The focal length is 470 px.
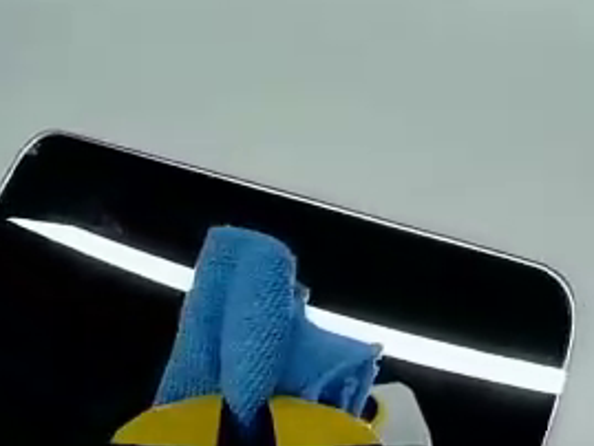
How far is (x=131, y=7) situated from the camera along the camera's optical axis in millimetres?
227

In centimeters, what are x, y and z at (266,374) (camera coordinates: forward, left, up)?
(10.5, 0.6, -3.6)

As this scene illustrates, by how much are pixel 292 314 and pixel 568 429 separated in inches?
3.88

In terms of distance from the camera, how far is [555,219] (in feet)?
0.482

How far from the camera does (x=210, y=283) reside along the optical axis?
0.404 ft

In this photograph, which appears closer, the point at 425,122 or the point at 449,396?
the point at 449,396

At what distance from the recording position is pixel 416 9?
0.196 meters

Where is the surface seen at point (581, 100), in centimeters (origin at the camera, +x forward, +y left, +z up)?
(16.5, -12.2, 4.8)

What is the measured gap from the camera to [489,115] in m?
0.167

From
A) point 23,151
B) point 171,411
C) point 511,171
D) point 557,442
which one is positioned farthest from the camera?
point 23,151

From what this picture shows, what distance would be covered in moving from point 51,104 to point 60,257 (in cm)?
9.1

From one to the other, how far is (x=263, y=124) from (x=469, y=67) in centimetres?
9.0

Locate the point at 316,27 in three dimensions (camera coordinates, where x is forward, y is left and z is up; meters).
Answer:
(0.199, -0.011, 0.088)

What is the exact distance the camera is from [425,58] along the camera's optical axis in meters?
0.183

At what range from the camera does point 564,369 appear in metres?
0.121

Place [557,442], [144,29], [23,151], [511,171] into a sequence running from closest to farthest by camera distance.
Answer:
[557,442] < [511,171] < [23,151] < [144,29]

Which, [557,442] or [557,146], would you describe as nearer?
[557,442]

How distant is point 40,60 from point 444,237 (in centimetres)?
22.6

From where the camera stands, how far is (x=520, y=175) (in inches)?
6.13

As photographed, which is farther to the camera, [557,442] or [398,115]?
[398,115]

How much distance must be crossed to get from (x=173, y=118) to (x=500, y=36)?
15.0 cm

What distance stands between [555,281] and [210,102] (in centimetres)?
14.9

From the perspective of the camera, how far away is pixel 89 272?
6.15 inches
